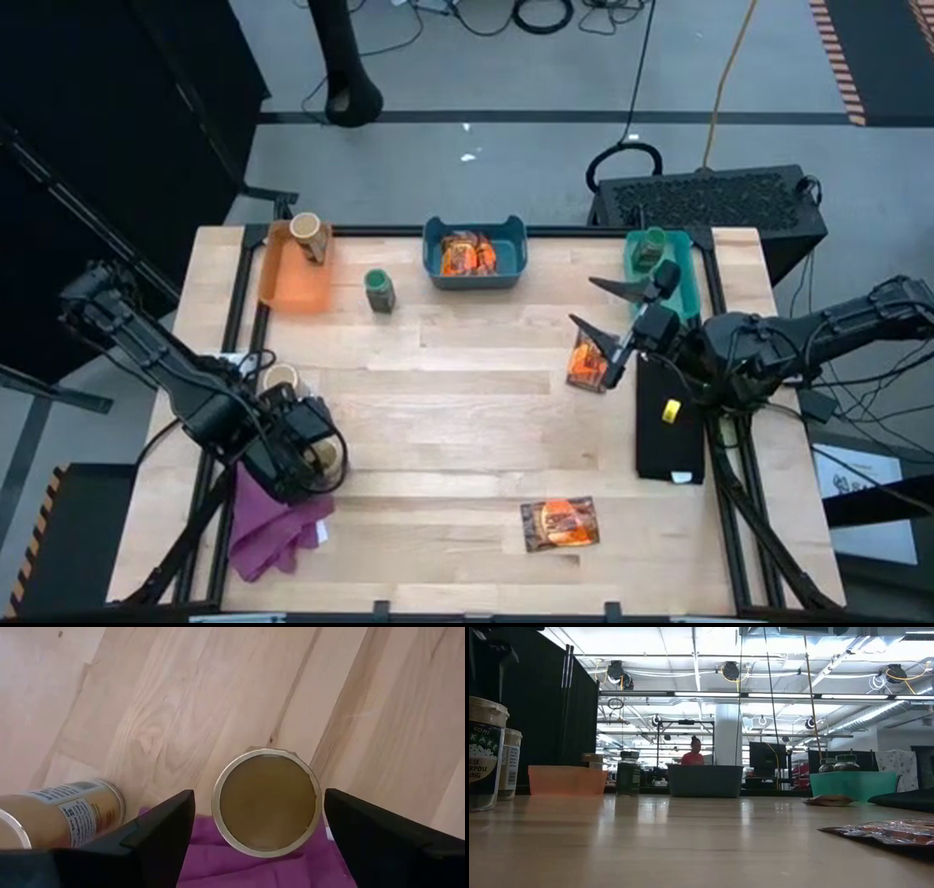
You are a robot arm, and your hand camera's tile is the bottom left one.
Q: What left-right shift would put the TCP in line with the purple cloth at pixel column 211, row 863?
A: Compared with the fingertips, the purple cloth at pixel column 211, row 863 sits off to the side by 31 mm left.
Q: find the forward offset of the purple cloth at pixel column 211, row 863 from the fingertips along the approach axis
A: Ignoring sideways offset, the purple cloth at pixel column 211, row 863 is ahead of the fingertips along the gripper's pointing direction by 69 mm.
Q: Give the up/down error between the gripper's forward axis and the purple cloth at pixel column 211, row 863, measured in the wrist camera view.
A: Measured in the wrist cam image, the purple cloth at pixel column 211, row 863's vertical distance from the end effector's aim line is 103 mm down.
